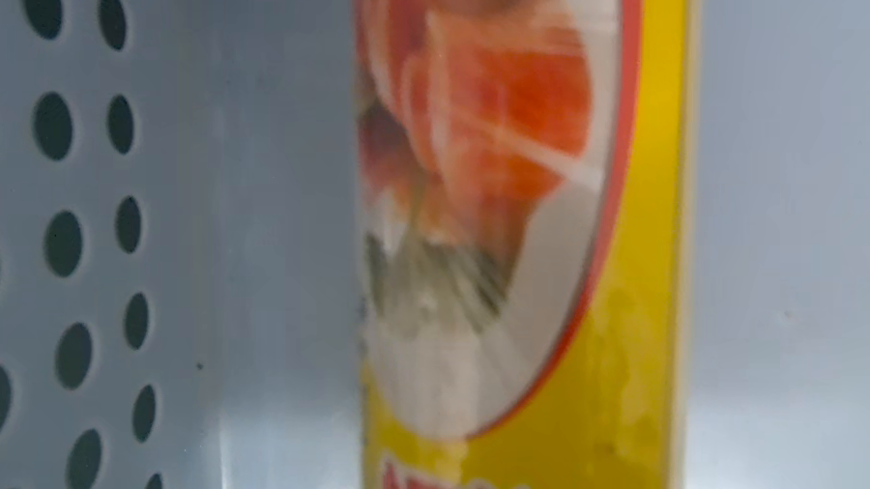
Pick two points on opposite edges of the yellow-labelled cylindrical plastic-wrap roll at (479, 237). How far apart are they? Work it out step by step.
True size ≈ 3.5 cm
Edge pixels: (358, 237), (681, 237)
Size in pixels = 681 - 358 = 323 px
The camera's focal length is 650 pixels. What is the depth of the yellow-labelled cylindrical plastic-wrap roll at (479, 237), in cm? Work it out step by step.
Distance from the camera = focal length * true size / size in pixels = 650 * 3.5 / 323 = 7.0 cm
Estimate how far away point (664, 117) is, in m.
0.066
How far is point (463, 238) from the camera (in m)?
0.066
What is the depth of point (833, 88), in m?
0.127
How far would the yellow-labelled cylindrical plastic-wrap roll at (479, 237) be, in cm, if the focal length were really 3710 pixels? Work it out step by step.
Distance from the camera = focal length * true size / size in pixels = 3710 * 3.5 / 323 = 40.2 cm
